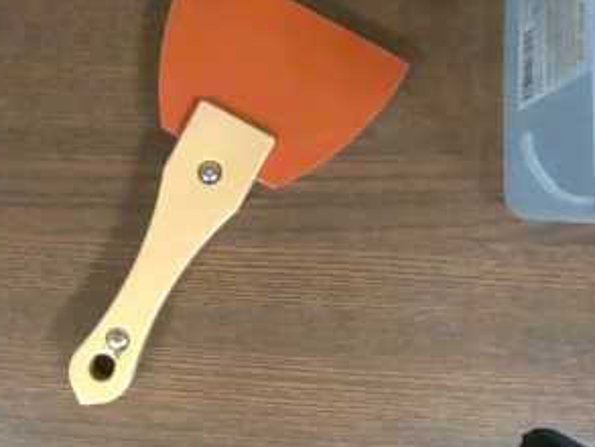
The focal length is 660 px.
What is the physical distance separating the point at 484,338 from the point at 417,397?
1.44 inches

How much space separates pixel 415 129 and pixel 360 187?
34 millimetres

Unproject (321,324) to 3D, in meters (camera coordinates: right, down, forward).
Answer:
(0.009, 0.042, 0.276)

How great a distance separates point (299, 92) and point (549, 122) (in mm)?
92

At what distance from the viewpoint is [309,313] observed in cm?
27.6

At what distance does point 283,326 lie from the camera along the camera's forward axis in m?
0.275

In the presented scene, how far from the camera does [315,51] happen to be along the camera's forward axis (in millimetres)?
269

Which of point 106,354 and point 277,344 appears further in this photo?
point 277,344

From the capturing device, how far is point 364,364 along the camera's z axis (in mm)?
277

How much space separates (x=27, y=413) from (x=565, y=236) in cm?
23.5

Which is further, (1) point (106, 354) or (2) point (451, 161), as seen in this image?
(2) point (451, 161)

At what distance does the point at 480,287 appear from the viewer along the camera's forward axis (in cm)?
28.3

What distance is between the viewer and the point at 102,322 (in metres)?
0.252

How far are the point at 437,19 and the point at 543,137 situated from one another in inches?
3.22

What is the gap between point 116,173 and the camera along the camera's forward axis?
0.271m

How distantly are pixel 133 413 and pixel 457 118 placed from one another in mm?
182

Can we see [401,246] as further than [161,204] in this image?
Yes

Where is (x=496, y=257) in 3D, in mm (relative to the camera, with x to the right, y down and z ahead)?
(80, 14, 285)

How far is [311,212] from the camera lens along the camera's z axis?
278mm

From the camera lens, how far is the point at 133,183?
27.2 cm

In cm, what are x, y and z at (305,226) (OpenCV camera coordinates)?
(0.2, 0.1, 27.8)
